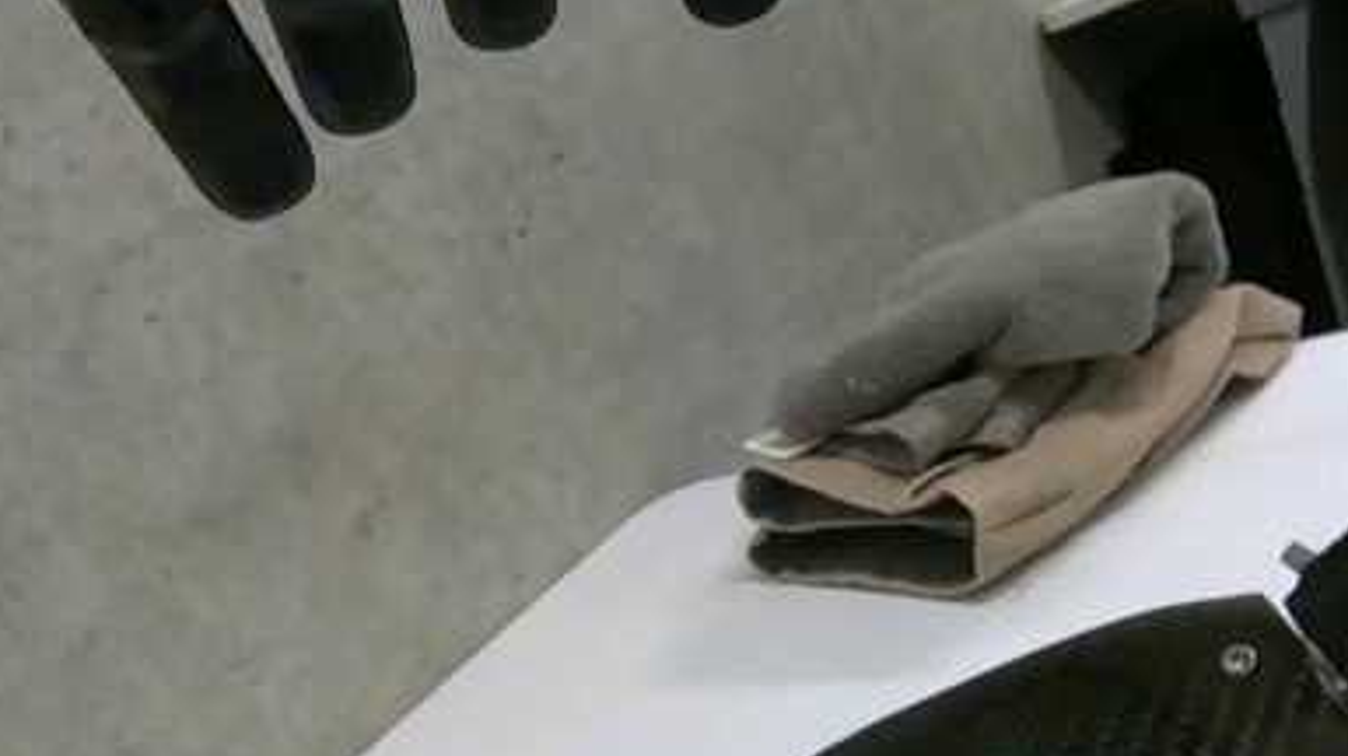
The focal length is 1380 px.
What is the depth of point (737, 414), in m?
1.10
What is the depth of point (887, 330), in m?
0.68
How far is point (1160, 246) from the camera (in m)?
0.66
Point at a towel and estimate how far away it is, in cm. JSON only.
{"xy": [950, 526], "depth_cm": 63.7}
